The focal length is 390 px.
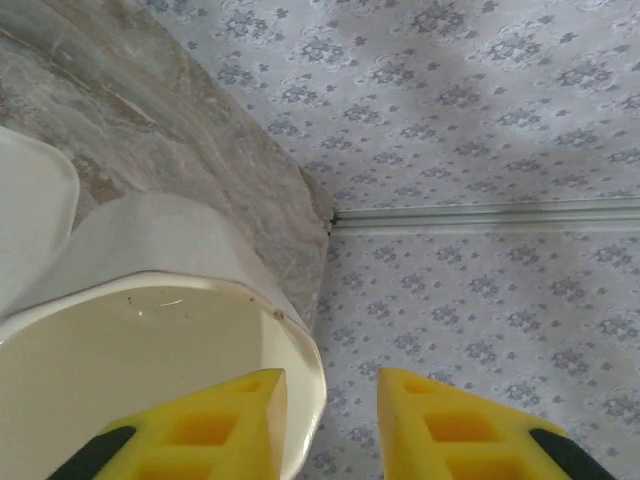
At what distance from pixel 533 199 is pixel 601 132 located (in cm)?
19.5

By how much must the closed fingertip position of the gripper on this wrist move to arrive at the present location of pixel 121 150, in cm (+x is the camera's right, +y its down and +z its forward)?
(-21.1, -12.8, 30.9)

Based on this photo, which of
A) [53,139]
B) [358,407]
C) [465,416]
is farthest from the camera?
[358,407]

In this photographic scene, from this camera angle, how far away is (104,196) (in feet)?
1.265

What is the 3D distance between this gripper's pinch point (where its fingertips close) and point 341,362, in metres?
0.713

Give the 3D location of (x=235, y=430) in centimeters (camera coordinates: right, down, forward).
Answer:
(-1.4, 3.0, 6.3)

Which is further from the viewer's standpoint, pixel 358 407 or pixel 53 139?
pixel 358 407

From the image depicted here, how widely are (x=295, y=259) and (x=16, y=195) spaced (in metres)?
0.430

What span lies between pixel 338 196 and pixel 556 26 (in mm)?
483

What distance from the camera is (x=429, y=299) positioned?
2.433 ft

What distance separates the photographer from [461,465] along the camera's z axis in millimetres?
57

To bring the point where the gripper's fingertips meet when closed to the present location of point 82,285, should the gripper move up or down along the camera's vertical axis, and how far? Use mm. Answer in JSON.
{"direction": "up", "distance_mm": 26}

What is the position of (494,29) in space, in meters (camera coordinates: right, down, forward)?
(0.168, -0.209, 0.385)

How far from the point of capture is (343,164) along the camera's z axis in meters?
0.676

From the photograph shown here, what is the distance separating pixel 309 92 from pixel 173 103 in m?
0.171

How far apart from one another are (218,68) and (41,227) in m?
0.287

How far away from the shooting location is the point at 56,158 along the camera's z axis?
0.338 meters

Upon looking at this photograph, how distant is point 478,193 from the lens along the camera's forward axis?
0.690 m

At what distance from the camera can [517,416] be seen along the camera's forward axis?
0.215ft

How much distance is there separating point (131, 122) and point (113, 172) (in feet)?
0.194

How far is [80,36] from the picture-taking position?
1.200ft

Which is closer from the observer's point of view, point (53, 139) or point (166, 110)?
point (53, 139)

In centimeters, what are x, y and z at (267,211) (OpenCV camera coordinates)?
(-9.0, -4.6, 62.0)

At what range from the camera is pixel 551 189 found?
63.9 centimetres

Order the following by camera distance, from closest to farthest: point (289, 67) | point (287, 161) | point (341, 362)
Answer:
point (289, 67) → point (287, 161) → point (341, 362)

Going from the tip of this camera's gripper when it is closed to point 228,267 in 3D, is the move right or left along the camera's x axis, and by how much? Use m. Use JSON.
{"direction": "left", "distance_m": 0.024}

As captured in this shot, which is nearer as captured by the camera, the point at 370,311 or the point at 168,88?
the point at 168,88
